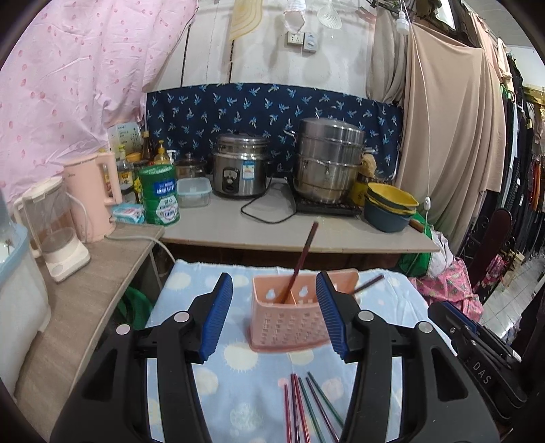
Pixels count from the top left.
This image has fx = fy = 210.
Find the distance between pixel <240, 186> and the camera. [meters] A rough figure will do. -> 0.84 m
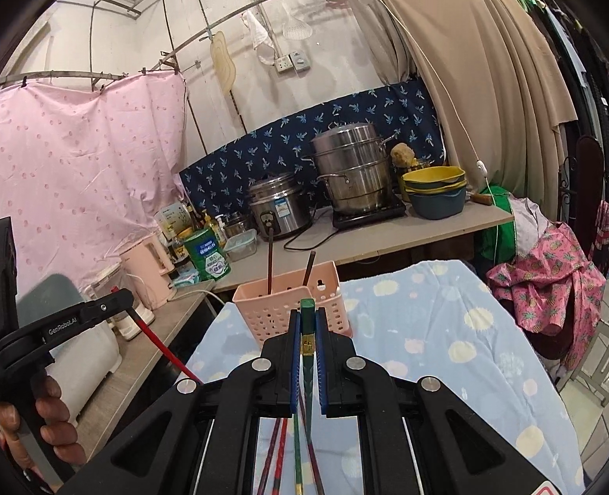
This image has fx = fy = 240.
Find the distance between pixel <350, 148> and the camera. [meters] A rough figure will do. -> 0.77 m
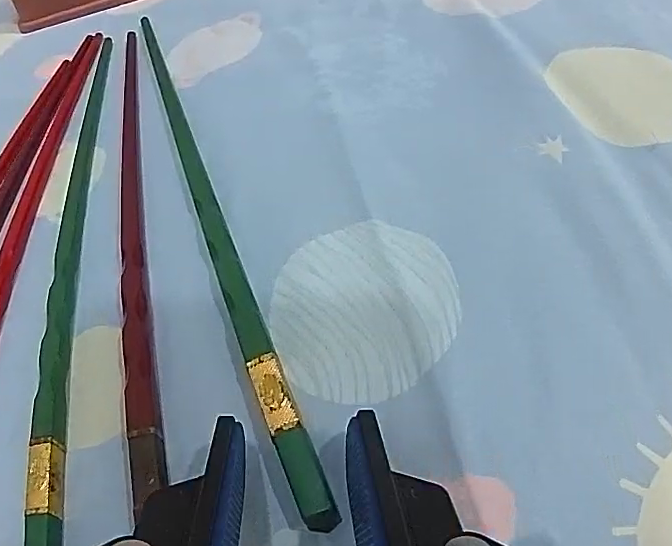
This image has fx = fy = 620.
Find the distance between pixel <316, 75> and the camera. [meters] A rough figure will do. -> 0.21 m
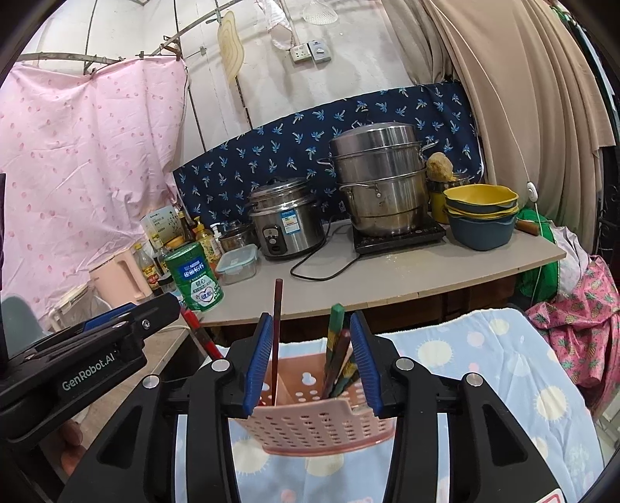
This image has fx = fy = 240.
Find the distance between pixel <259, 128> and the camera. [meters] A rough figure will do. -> 0.92 m
